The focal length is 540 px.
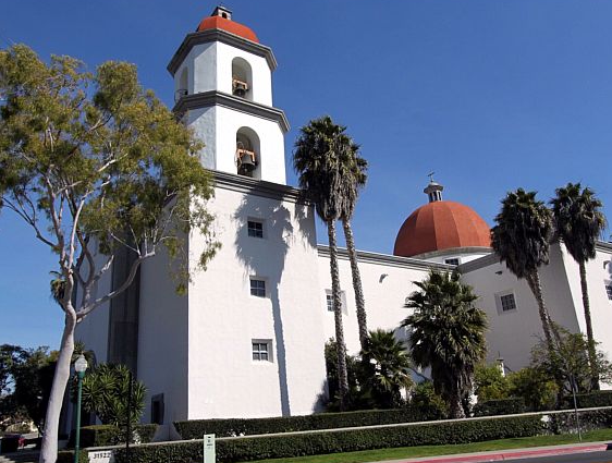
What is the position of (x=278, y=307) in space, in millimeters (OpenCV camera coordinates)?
(-1251, 3436, 24296)

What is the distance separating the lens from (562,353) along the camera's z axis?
26.5 meters

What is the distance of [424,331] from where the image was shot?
23548 millimetres

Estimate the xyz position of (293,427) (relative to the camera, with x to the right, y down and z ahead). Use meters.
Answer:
(-0.49, 7.64, 20.99)

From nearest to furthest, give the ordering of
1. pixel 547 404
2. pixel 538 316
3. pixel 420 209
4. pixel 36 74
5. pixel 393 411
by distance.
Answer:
pixel 36 74, pixel 393 411, pixel 547 404, pixel 538 316, pixel 420 209

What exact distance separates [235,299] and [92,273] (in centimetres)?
634

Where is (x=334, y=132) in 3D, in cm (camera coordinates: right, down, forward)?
(147, -506, 2753)

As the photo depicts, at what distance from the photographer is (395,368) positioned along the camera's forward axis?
24.2 metres

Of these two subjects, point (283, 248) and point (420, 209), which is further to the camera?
point (420, 209)

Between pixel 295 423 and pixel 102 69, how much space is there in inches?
590

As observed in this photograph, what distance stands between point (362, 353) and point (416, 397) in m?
3.12

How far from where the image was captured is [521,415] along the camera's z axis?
892 inches

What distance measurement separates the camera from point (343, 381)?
23.4m

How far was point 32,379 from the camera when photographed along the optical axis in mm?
44002

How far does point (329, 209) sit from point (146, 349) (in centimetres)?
1072

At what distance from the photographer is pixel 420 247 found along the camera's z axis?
43.2m

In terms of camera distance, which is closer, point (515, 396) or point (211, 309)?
point (211, 309)

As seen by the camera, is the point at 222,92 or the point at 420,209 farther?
the point at 420,209

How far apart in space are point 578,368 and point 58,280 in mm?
30956

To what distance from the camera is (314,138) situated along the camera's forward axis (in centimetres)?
2711

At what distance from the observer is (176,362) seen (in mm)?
21912

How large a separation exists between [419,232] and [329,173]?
2010 centimetres

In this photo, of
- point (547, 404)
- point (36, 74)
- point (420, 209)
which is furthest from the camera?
point (420, 209)
